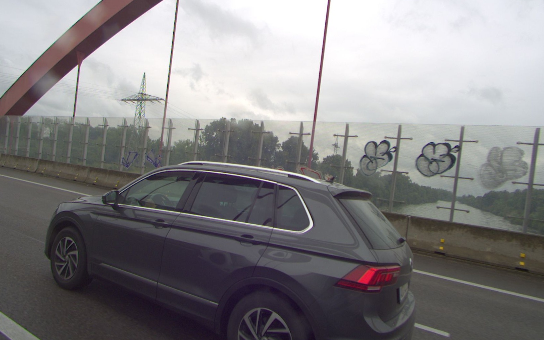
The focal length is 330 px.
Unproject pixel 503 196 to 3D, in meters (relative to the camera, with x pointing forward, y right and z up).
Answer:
(11.00, 7.34, -0.83)

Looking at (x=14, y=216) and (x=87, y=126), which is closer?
(x=14, y=216)

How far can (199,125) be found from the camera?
57.2ft

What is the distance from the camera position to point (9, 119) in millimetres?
27958

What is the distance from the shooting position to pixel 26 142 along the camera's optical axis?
25.8 meters

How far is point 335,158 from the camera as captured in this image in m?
13.8

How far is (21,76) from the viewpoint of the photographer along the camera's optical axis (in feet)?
92.7

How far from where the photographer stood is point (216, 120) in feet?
225

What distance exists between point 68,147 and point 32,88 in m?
9.01

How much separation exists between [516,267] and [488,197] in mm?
2351

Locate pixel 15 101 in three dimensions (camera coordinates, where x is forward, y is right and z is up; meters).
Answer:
(28.61, -22.81, 5.85)

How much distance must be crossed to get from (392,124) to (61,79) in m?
27.4

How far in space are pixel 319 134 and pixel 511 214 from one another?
6911mm

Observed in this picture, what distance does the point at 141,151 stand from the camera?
19.4 meters

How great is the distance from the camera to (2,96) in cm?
2944

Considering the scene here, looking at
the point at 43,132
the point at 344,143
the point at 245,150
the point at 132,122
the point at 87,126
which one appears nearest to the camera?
the point at 344,143

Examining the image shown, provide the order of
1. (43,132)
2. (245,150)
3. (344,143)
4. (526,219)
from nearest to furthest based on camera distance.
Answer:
1. (526,219)
2. (344,143)
3. (43,132)
4. (245,150)

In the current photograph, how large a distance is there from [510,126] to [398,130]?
3.28m

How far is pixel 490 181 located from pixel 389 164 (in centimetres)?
312

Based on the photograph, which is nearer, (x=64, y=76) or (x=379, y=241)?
(x=379, y=241)

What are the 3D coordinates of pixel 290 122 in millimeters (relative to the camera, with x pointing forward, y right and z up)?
(14664, 808, 1994)

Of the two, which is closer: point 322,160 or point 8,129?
point 322,160

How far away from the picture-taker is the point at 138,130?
19342 mm
